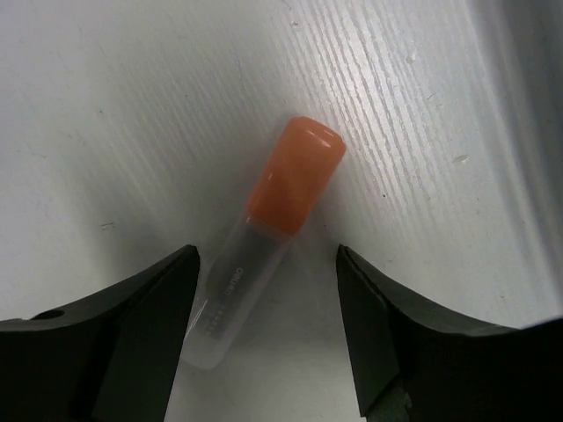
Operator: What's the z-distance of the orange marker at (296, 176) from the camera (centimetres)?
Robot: 12.4
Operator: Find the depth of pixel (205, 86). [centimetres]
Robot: 13.3
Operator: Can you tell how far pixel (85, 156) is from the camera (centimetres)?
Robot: 14.2
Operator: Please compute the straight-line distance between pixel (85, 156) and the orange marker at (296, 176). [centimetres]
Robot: 8.9
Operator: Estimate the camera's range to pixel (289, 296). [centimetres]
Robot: 15.6
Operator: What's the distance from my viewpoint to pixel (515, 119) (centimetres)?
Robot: 13.2
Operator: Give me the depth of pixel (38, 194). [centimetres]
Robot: 14.7
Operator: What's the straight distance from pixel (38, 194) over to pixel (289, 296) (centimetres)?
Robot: 11.9
